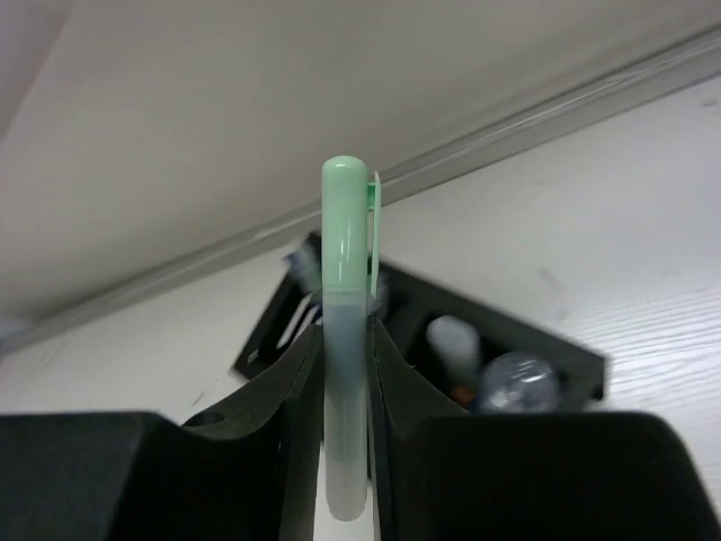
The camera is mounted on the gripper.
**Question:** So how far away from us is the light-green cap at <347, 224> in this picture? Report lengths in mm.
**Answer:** 133 mm

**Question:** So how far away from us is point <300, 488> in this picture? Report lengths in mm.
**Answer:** 80 mm

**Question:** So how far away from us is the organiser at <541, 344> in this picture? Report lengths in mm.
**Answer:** 206 mm

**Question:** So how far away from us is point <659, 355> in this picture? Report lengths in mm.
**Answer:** 290 mm

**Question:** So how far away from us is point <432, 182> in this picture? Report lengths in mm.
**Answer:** 430 mm

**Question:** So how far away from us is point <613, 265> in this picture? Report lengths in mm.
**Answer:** 323 mm

